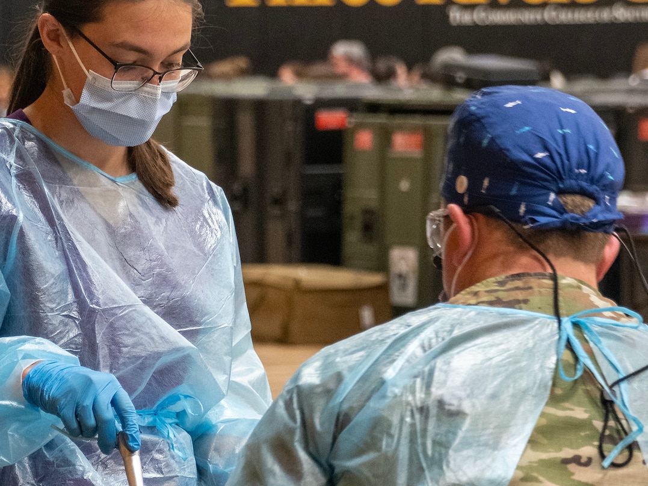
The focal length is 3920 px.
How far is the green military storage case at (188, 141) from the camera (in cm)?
1272.9
